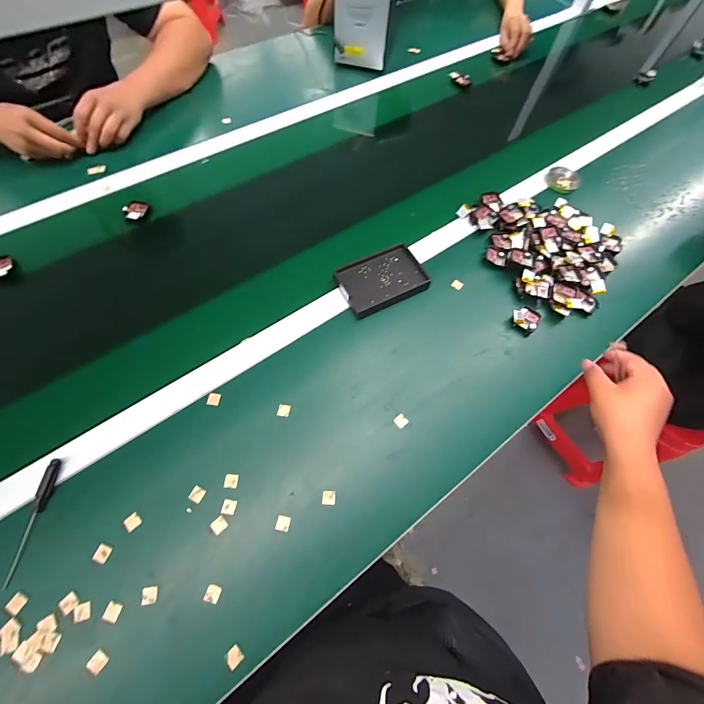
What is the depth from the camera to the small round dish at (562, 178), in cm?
68.4
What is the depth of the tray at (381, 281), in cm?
54.9
